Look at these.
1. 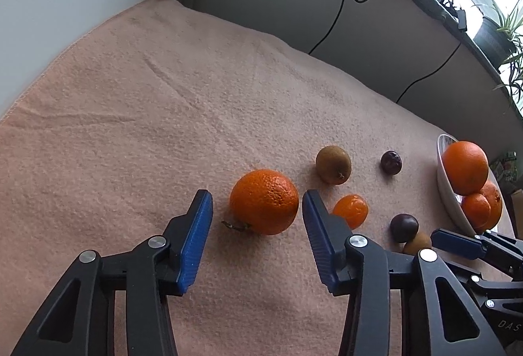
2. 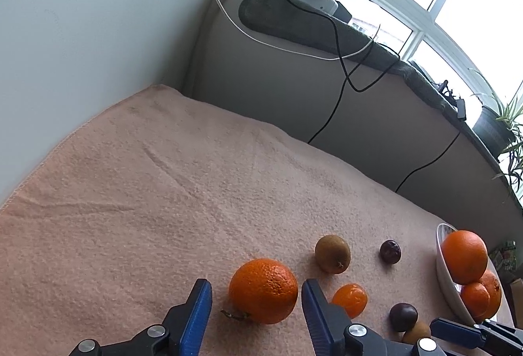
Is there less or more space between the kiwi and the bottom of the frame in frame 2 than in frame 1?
less
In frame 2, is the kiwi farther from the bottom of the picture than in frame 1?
no
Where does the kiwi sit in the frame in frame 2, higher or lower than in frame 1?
lower
